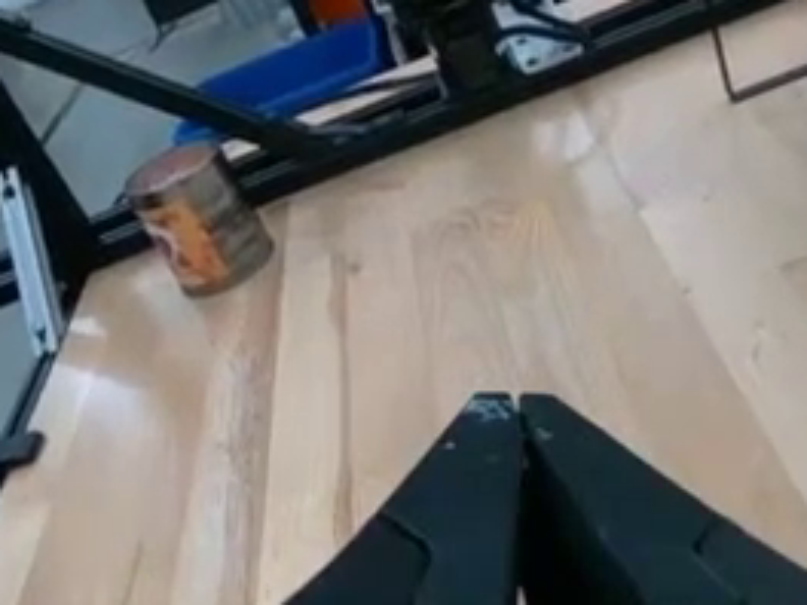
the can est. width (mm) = 68
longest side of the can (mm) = 106
